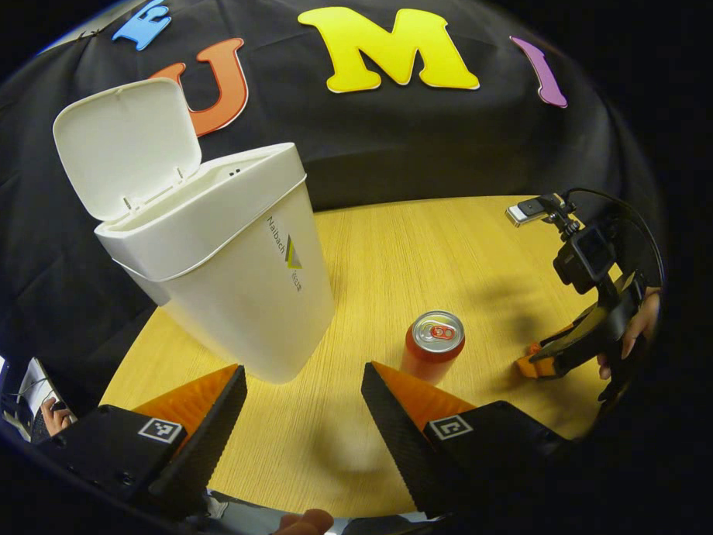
Prompt: Which is closer to where the photo was taken from, the can seen at 432,345 or the bin seen at 231,271?
Response: the bin

Prompt: Which is closer to where the photo was taken from, the spot at 153,110 or the spot at 287,94?
Response: the spot at 153,110

Prompt: Which is closer to where the photo was taken from, the spot at 223,264 or the spot at 212,333?
Response: the spot at 223,264

Prompt: Which is closer to where the photo was taken from, the spot at 464,173 or the spot at 384,331?
Response: the spot at 384,331

